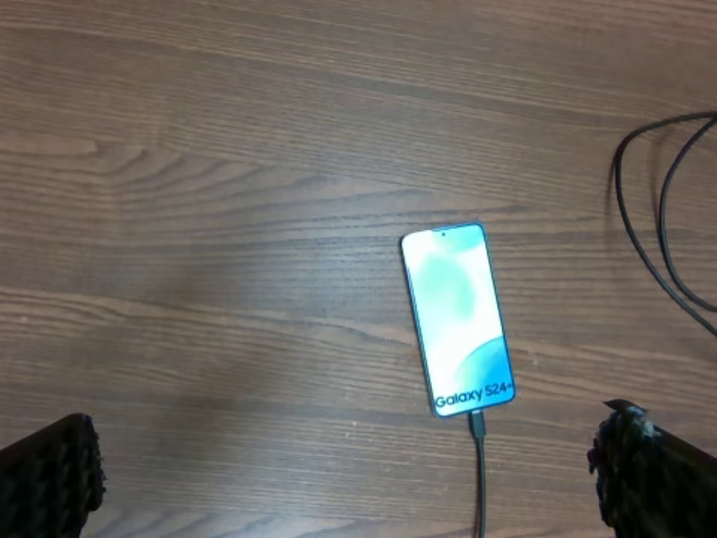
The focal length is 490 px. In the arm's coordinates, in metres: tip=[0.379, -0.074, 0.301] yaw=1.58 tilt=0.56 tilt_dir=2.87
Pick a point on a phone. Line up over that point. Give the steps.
Phone: pixel (463, 350)
Spot straight below the gripper: (268, 338)
Gap right in the picture: about 0.165 m
Gap up in the picture: about -0.010 m
Picture right, in the arm's axes = (cos(yaw), sin(yaw)) = (cos(1.58), sin(1.58)) = (-0.009, 1.000)
Picture up, in the arm's axes = (-sin(yaw), cos(yaw)) = (-1.000, -0.009)
Move = gap right * picture right + gap up * picture up = 0.165 * (-0.009, 1.000) + (-0.010) * (-1.000, -0.009) = (0.009, 0.165) m
Goal = tip + move = (0.379, -0.074) + (0.009, 0.165) = (0.388, 0.091) m
Length of the move = sqrt(0.009^2 + 0.165^2) = 0.165 m
Already lined up (within 0.02 m)? 0.165 >= 0.02, so no
